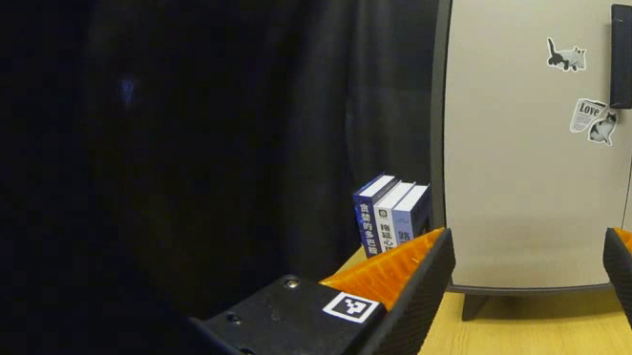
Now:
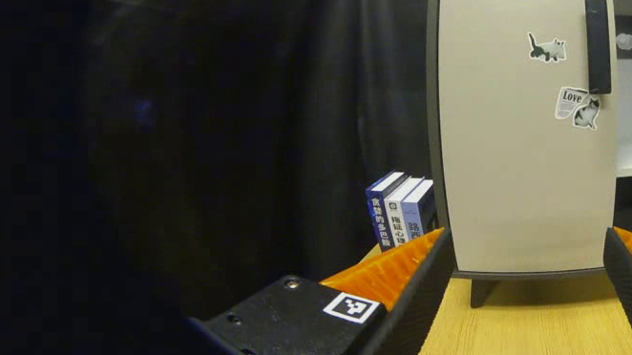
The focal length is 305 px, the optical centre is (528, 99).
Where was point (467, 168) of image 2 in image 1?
[473, 174]
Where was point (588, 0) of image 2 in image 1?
[615, 8]
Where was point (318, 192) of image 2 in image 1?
[301, 192]
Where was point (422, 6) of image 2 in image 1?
[429, 0]
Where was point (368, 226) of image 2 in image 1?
[353, 234]
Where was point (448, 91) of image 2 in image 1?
[455, 95]
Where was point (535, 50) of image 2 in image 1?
[553, 57]
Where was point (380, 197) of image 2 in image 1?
[369, 202]
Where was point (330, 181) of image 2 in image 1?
[315, 181]
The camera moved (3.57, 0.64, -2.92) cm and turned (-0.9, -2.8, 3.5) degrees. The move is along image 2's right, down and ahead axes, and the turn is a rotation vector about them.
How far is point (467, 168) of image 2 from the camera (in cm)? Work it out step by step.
Same point in image 1: (473, 174)
Lens distortion: too large to triangulate
Depth by eye ≈ 40.3 cm
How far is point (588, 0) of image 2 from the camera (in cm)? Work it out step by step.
Same point in image 1: (615, 8)
Lens distortion: too large to triangulate
Depth by eye ≈ 35.2 cm
